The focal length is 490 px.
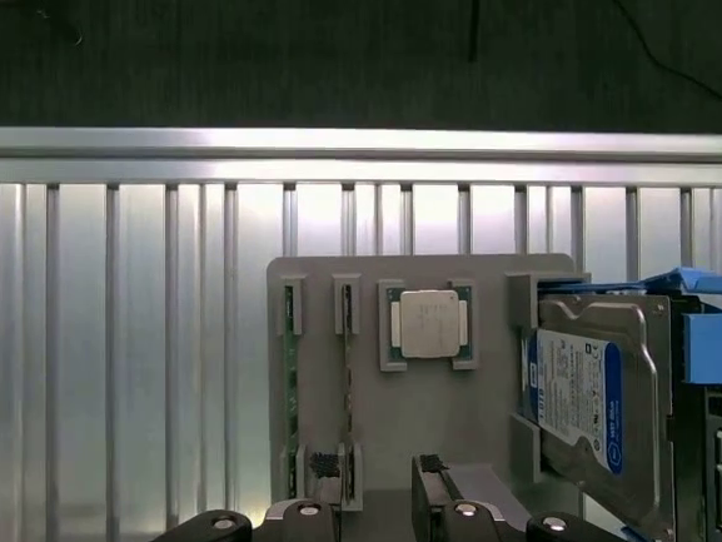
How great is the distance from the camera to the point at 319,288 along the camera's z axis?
1.073 ft

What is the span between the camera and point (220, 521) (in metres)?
0.094

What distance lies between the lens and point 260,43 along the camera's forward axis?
3.927 feet

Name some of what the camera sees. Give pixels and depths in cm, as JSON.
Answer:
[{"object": "ram", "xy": [347, 393], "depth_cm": 32.0}, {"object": "grey holder", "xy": [457, 417], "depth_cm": 32.7}]

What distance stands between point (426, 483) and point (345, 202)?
0.246m

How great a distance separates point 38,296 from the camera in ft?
1.064

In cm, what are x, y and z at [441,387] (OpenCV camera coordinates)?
(5.3, 7.8, 32.7)

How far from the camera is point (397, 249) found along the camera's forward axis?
338 mm

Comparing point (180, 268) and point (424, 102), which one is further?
point (424, 102)

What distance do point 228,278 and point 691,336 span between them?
0.262 metres

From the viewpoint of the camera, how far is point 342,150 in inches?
13.38

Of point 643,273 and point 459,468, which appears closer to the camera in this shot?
point 459,468

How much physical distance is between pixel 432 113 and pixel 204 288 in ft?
3.305

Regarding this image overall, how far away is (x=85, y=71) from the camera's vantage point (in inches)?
45.93

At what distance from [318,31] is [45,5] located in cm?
60.5

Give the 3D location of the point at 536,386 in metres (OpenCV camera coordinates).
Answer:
(0.108, 0.071, 0.302)

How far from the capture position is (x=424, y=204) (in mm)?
341

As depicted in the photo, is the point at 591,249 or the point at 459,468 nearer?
the point at 459,468
